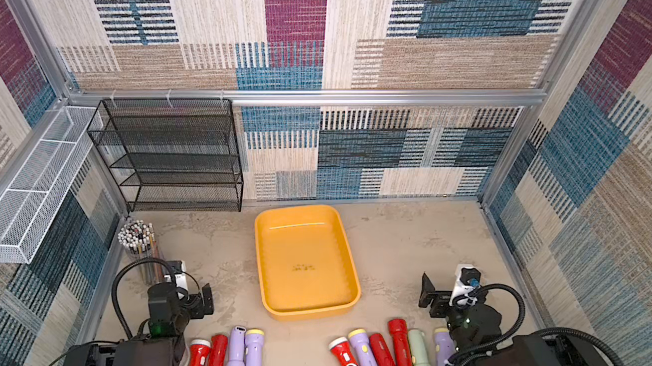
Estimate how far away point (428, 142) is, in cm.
110.5
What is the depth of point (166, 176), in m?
1.18
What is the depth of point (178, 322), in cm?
78.1
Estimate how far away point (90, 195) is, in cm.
107.6
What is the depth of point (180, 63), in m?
0.90
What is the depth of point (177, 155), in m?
1.12
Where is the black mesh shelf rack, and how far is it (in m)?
(166, 155), 1.117 m
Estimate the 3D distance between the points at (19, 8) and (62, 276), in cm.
58.7
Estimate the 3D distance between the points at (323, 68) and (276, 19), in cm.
15.8
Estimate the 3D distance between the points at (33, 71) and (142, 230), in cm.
42.1
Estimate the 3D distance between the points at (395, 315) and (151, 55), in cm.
86.9
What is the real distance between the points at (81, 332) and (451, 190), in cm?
118.3
